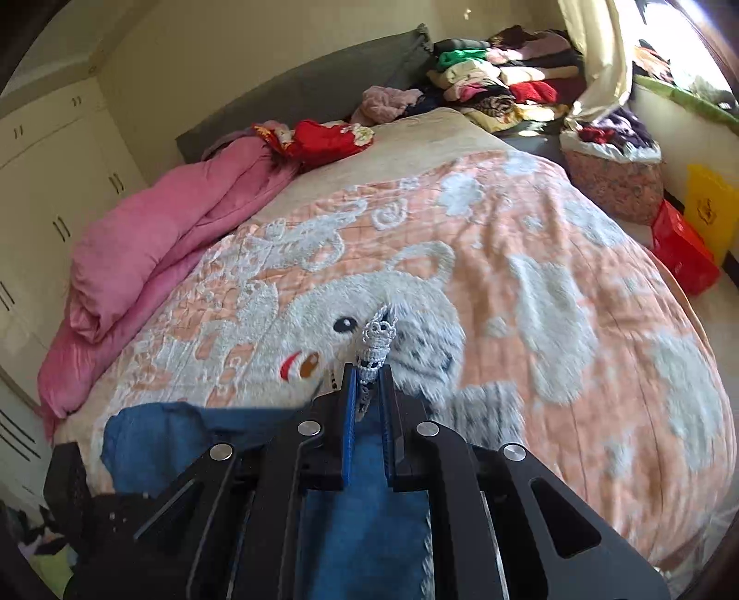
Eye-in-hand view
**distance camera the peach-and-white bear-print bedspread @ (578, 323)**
21.4 cm

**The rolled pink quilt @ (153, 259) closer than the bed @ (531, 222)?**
nope

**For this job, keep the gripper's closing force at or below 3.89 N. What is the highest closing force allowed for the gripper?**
3.89 N

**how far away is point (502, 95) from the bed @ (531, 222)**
127.2 cm

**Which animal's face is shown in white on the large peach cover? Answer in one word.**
Bear

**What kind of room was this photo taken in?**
A bedroom

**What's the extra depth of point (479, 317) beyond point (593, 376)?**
8.3 cm

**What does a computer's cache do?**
It keeps recently or often used data close at hand so that it can be reached faster.

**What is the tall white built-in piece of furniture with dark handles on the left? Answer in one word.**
Wardrobe

